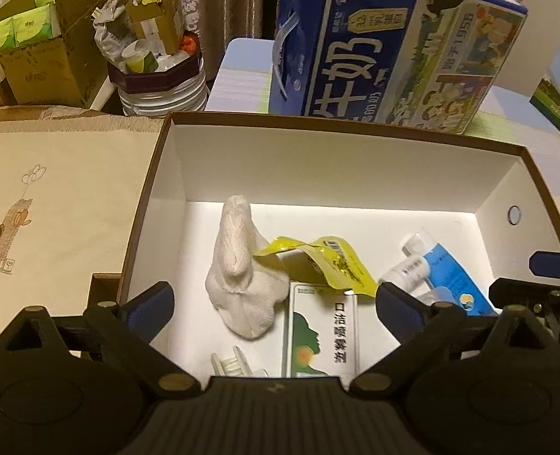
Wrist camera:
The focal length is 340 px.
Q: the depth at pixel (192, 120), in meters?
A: 0.246 m
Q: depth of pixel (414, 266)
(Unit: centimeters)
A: 30.0 cm
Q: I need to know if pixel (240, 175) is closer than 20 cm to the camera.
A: no
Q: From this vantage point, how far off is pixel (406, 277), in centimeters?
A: 29.3 cm
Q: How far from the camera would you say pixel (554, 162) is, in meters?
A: 0.446 m
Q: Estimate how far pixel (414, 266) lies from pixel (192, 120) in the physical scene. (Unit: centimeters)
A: 23.6 cm
